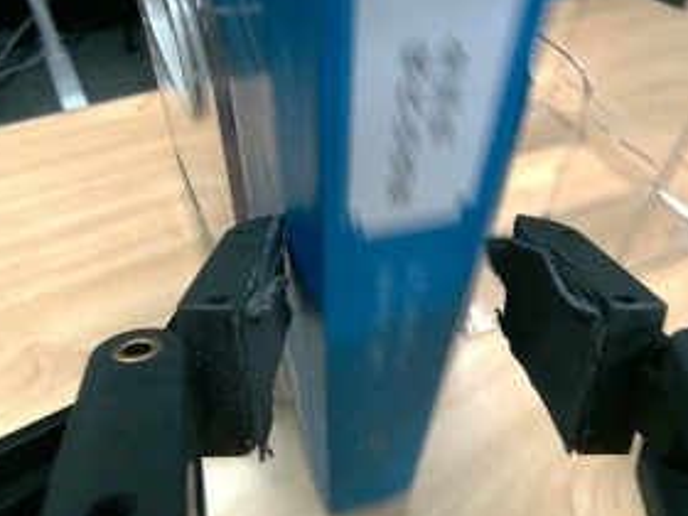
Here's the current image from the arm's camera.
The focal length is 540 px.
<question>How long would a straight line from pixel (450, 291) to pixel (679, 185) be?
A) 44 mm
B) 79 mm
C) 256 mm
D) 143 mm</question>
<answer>C)</answer>
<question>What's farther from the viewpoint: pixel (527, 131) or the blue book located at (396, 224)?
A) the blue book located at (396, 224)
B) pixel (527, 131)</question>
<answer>B)</answer>
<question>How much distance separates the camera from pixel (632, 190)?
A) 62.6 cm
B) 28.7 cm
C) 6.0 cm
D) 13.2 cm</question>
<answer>B)</answer>
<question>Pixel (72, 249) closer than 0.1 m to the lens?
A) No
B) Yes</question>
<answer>A)</answer>
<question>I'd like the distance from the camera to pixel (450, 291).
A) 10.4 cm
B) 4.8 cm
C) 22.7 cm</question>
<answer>A)</answer>
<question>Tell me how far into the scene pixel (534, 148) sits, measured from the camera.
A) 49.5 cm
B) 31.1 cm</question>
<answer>B)</answer>
